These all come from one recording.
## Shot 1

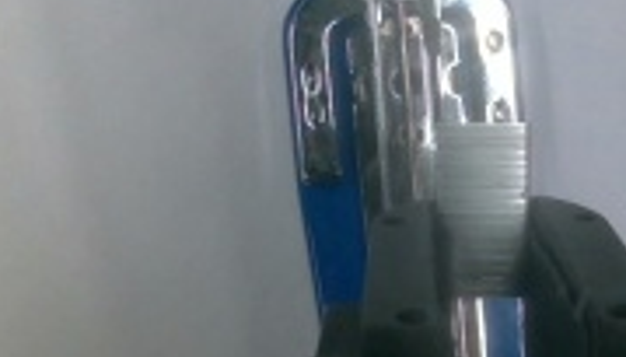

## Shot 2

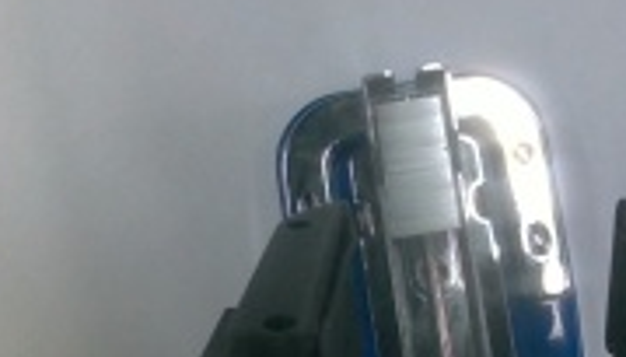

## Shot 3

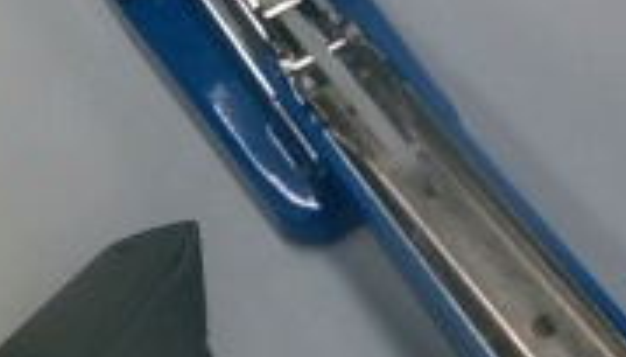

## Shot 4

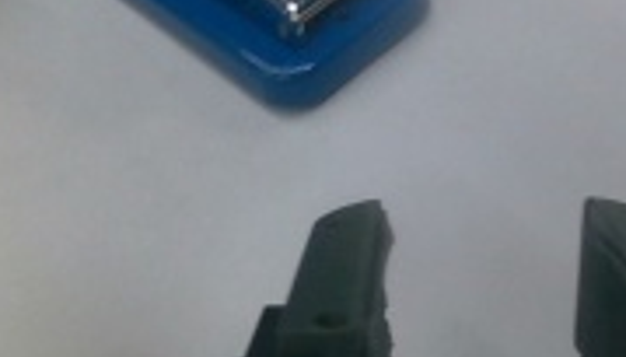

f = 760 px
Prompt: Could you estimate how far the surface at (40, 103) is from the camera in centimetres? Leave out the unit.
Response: 19.0

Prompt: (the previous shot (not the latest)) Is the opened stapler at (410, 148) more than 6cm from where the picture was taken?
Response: yes

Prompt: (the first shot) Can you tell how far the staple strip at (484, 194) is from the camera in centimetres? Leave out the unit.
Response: 10.2

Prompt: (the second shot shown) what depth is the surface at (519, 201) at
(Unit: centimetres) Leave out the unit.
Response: 14.5

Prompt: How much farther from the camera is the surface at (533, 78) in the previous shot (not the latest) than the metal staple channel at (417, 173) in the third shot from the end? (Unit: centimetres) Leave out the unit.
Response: 5.1

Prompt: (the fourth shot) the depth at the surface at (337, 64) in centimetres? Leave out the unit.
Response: 17.1

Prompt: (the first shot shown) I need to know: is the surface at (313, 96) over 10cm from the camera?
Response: yes

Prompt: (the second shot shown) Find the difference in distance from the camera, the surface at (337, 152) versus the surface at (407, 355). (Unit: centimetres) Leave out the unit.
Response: 2.1

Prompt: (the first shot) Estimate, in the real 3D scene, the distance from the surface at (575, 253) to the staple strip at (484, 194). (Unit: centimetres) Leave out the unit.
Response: 1.9

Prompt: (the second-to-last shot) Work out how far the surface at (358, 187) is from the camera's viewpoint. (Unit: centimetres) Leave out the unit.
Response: 14.3

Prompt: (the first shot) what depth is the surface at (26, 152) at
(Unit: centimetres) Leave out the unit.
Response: 20.5

